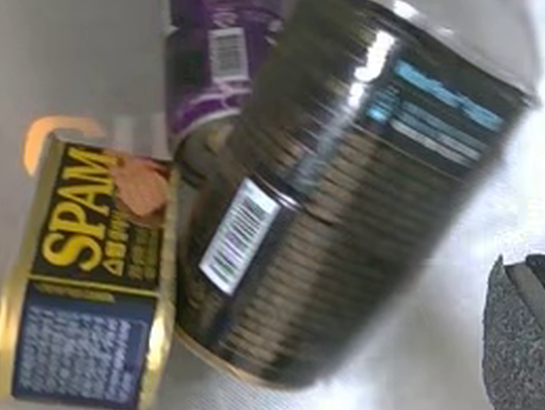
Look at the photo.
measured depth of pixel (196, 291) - 0.256 m
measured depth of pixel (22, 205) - 0.344 m
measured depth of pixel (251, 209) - 0.241 m
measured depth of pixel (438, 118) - 0.219 m
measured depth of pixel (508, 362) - 0.108 m
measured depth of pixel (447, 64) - 0.214 m
